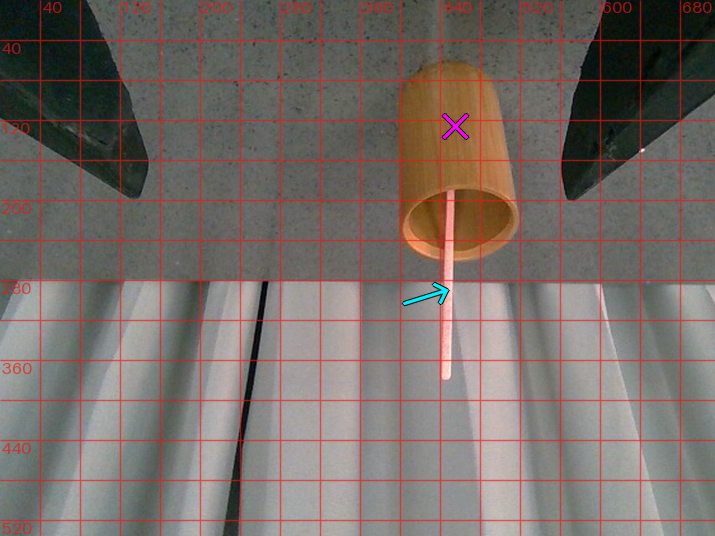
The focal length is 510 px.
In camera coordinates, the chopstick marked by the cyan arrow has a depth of 370mm.
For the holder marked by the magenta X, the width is 75mm.
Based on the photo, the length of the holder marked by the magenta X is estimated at 146mm.
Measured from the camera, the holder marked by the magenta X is 340mm away.
